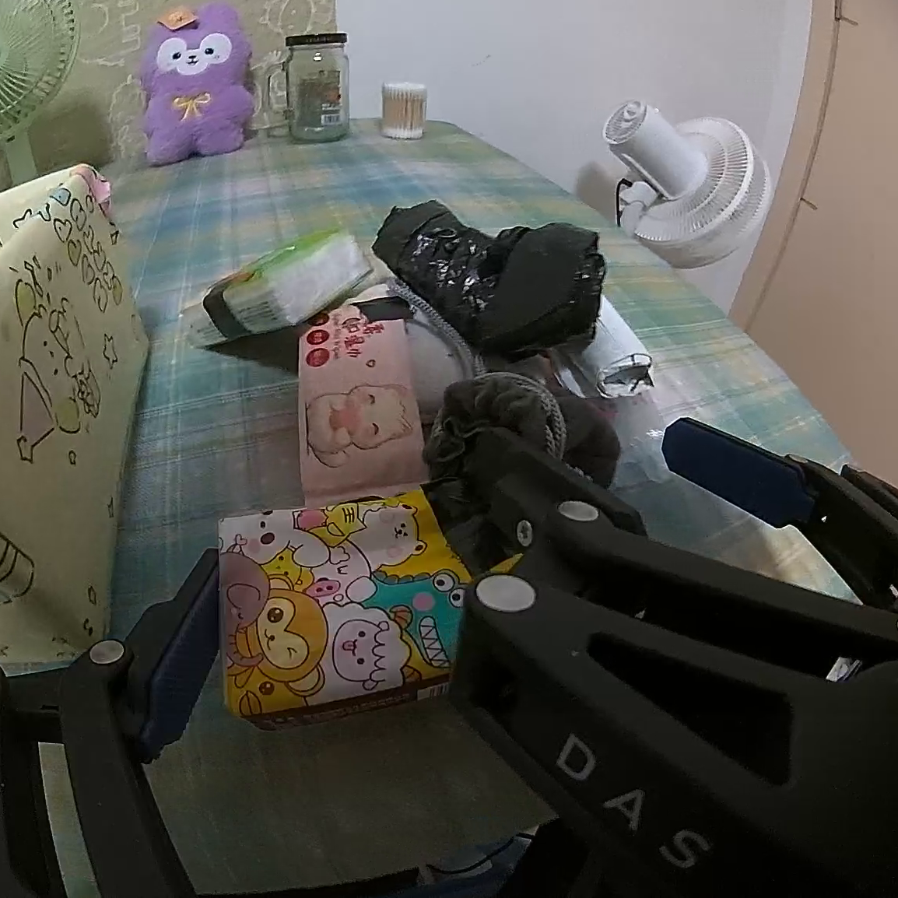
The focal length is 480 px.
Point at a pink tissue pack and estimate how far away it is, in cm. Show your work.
Location: (357, 401)
Edge pixels: (299, 407), (415, 394)
Apparent span = √((415 - 299)² + (407 - 394)²) = 117 px
Physical span ≈ 4.0 cm
Depth = focal length × physical span / apparent span = 480 × 4.0 / 117 = 16.4 cm
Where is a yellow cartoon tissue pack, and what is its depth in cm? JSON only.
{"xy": [342, 607], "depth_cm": 9.9}
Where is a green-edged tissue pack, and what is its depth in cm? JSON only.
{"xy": [291, 284], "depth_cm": 16.8}
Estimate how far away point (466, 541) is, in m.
0.114
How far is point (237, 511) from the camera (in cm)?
15.5
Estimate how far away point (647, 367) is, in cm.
15.8
